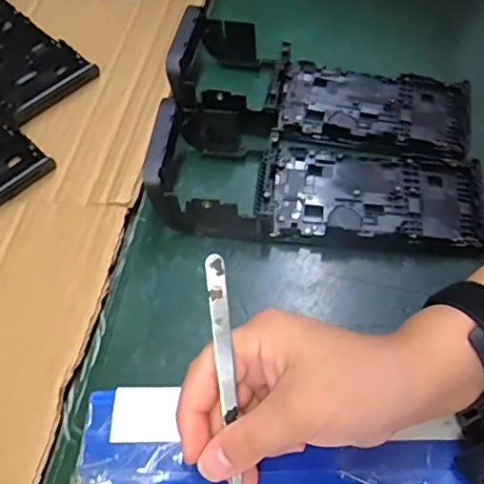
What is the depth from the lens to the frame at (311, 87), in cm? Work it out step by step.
Opposite edges: (167, 54), (468, 139)
Real size parallel to the image plane ≈ 22.8 cm
Size in pixels = √((468 - 167)² + (139 - 54)²) = 313 px
Focal length ≈ 570 px
Depth = focal length · real size / size in pixels = 570 · 22.8 / 313 = 41.5 cm
